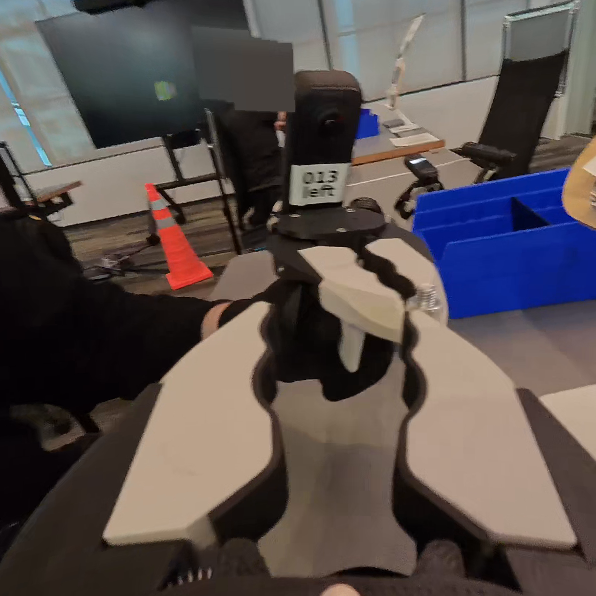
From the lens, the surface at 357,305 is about 17.9 cm away.
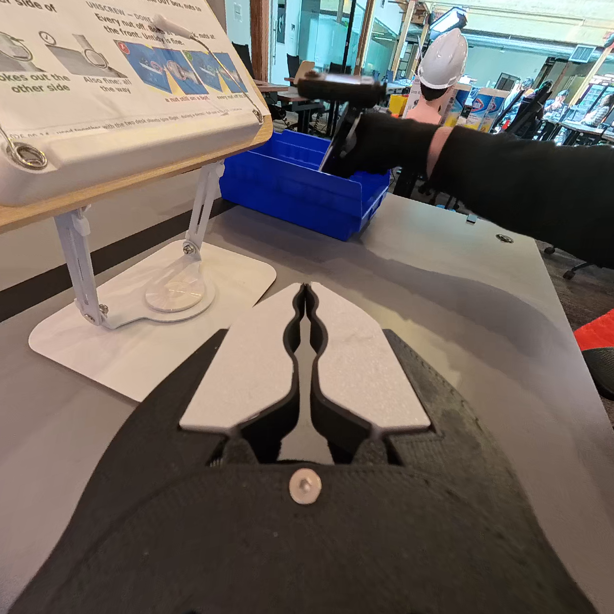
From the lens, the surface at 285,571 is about 3.9 cm away.
